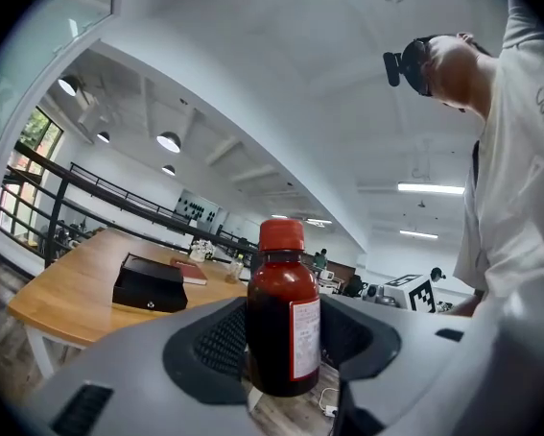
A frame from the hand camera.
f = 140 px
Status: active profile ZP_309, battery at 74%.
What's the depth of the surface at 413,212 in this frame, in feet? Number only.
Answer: 11.2
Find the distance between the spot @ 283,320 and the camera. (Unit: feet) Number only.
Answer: 0.3
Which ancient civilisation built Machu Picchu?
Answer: The Inca
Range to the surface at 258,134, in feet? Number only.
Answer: 5.4
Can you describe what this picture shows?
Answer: A gripper holds a dark bottle with a label in a bright, white-walled room, with a table on the left and a person wearing a headset on the right.
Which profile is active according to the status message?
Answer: ZP_309
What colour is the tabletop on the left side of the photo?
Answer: Light brown
